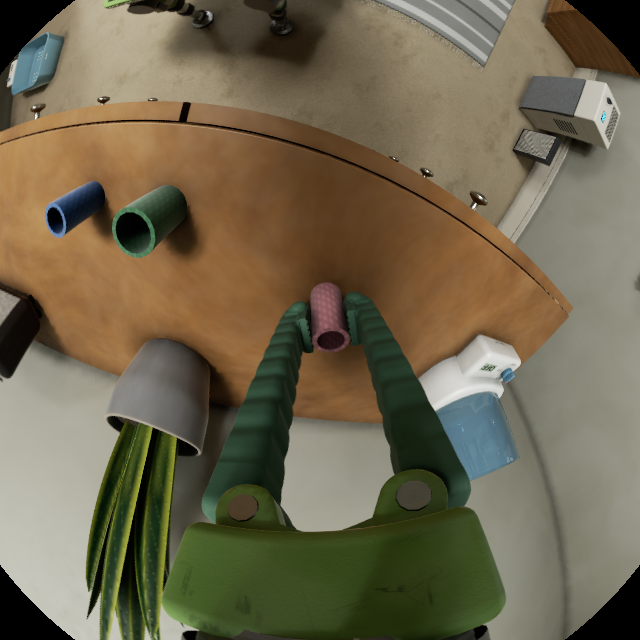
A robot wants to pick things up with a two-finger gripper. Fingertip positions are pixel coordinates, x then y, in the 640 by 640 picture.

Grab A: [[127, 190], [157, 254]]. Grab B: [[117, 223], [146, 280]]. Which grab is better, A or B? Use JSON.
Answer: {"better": "A", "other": "misses"}

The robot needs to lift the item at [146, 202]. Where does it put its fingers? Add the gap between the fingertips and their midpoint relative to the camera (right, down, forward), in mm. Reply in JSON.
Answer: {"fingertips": [[133, 188], [171, 247]], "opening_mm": 65, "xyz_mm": [-142, -86, 159]}

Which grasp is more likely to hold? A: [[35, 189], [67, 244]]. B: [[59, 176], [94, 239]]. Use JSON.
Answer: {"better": "B", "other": "misses"}

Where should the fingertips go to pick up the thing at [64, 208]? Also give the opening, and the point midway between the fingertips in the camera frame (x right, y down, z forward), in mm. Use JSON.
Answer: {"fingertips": [[67, 182], [85, 231]], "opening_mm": 58, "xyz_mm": [-236, -109, 130]}

